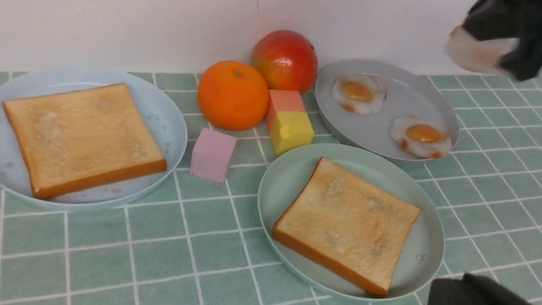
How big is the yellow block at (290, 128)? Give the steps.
Physical size ≈ 4.5 cm
Edge pixels: (270, 136), (310, 122)
Size in the image = sqrt((310 - 270)^2 + (136 - 122)^2) = 42 px
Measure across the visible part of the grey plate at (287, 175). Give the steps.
Physical size ≈ 18.8 cm
Edge pixels: (263, 176), (437, 270)
Size in the image = sqrt((437 - 263)^2 + (270 - 176)^2) = 198 px
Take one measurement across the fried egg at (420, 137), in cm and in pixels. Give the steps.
Physical size ≈ 7.4 cm
Edge pixels: (392, 126), (451, 149)
Size in the image = sqrt((451 - 392)^2 + (149 - 126)^2) = 63 px
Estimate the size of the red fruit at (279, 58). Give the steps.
Physical size ≈ 7.6 cm
Edge pixels: (251, 56), (317, 63)
Size in the image = sqrt((317 - 251)^2 + (63 - 56)^2) = 66 px
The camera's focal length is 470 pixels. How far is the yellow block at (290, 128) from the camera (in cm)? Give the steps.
Depth = focal length * physical size / size in the image = 470 * 4.5 / 42 = 50.4 cm
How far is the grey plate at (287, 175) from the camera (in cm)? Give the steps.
Depth = focal length * physical size / size in the image = 470 * 18.8 / 198 = 44.6 cm
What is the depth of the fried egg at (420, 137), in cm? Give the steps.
Depth = focal length * physical size / size in the image = 470 * 7.4 / 63 = 55.2 cm
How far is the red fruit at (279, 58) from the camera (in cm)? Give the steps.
Depth = focal length * physical size / size in the image = 470 * 7.6 / 66 = 54.1 cm
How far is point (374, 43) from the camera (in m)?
0.623
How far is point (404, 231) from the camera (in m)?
0.447
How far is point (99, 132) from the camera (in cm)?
43.9
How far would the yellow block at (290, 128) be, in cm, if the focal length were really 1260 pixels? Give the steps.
Depth = focal length * physical size / size in the image = 1260 * 4.5 / 42 = 135.0 cm
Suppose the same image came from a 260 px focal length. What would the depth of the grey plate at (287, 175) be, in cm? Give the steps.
Depth = focal length * physical size / size in the image = 260 * 18.8 / 198 = 24.7 cm
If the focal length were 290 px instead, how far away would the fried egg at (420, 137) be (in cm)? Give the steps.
Depth = focal length * physical size / size in the image = 290 * 7.4 / 63 = 34.1 cm
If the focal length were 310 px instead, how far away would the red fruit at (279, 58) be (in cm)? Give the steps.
Depth = focal length * physical size / size in the image = 310 * 7.6 / 66 = 35.7 cm
